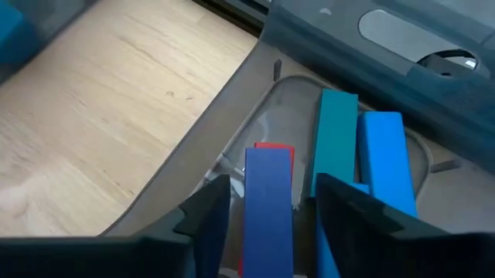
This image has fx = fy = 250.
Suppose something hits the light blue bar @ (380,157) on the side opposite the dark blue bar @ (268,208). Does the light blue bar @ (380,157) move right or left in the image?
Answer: Left.
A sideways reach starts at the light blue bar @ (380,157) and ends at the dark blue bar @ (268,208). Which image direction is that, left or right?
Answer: Left.
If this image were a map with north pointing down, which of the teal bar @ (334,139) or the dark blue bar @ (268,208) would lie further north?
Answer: The dark blue bar.
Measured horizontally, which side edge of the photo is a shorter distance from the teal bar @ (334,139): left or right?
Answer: Right.
